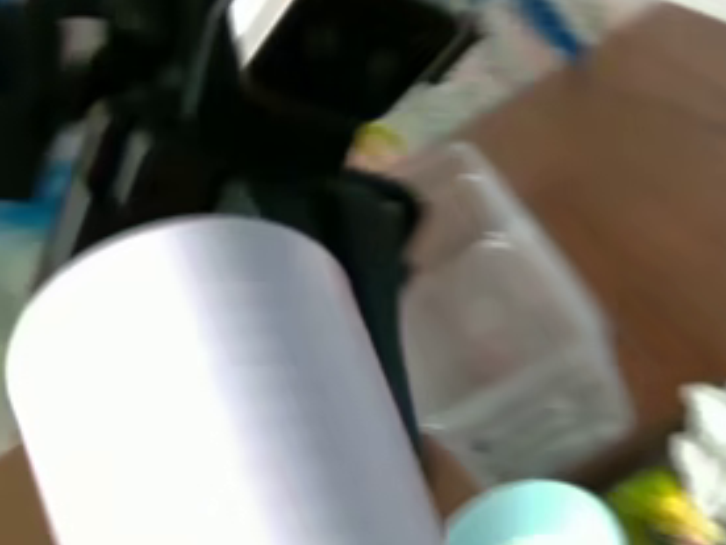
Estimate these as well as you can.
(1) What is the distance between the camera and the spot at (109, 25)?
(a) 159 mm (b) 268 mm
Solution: b
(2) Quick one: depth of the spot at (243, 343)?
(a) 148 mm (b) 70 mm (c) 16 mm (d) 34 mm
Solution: a
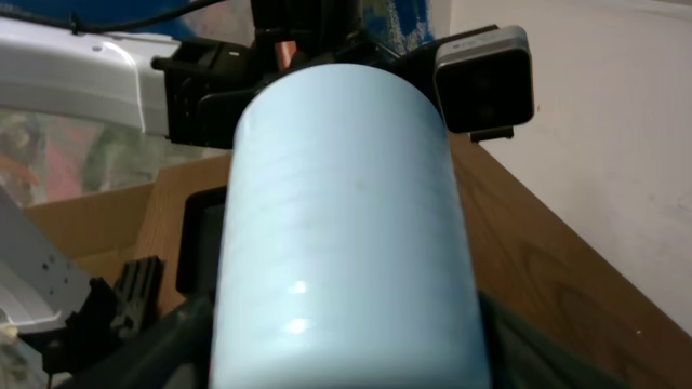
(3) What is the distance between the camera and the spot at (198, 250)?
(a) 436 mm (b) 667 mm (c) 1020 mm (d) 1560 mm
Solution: b
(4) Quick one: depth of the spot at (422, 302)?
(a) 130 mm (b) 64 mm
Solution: b
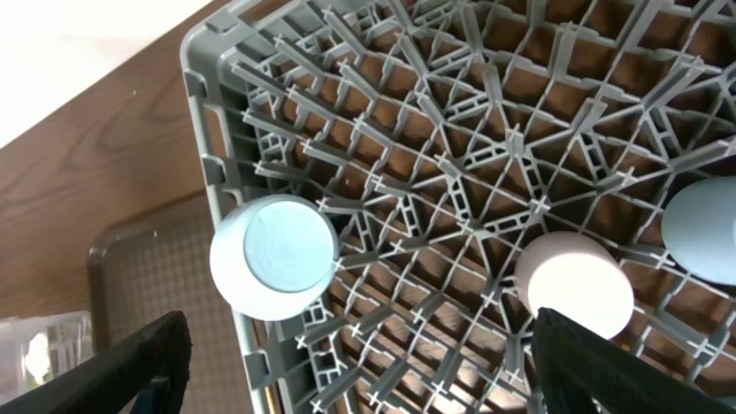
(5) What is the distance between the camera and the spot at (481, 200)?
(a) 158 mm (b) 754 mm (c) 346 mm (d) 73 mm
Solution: c
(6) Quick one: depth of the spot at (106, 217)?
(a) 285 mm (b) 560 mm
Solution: b
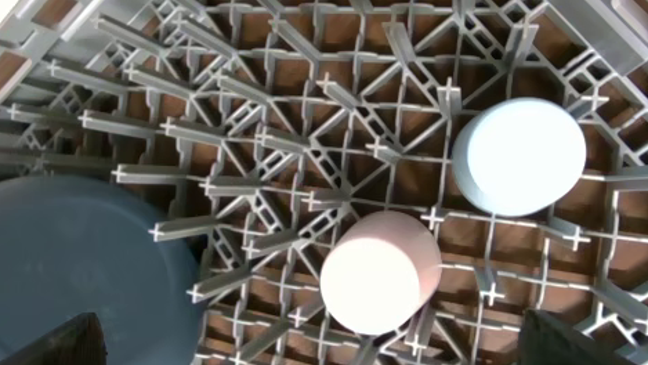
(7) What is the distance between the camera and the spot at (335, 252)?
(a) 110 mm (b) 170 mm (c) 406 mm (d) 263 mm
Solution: d
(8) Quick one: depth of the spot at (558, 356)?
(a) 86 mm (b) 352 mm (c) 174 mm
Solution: a
